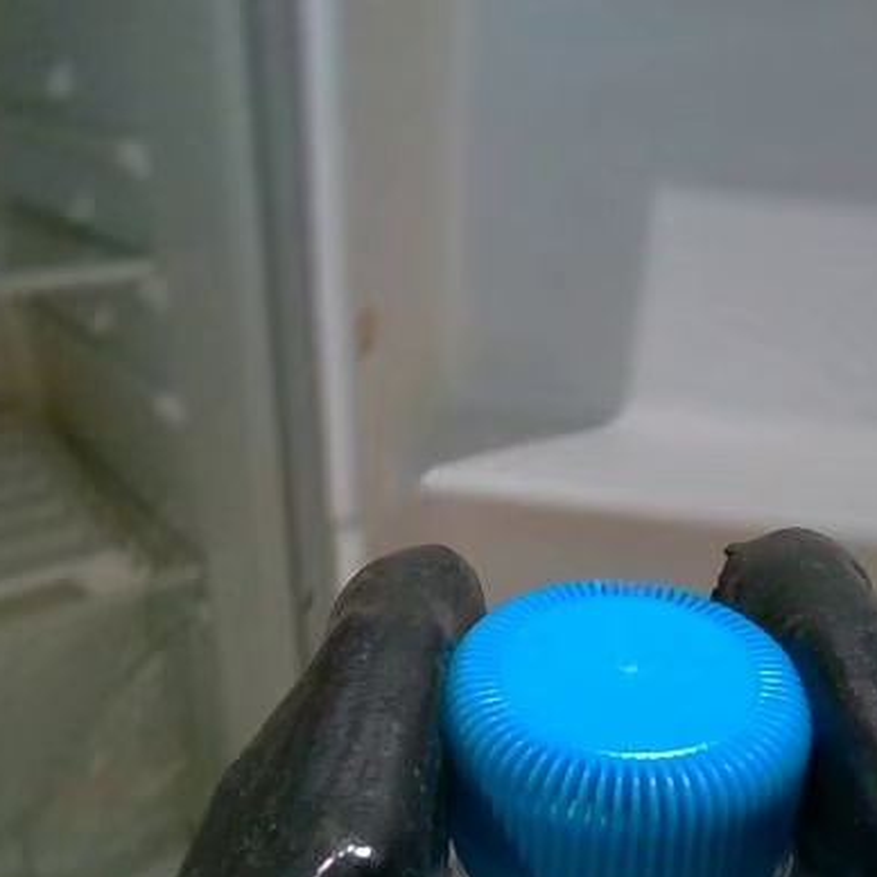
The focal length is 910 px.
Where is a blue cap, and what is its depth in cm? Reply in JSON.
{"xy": [627, 724], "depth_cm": 6.8}
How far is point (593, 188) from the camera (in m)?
0.338
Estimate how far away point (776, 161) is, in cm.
32.2
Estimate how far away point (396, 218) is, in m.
0.310
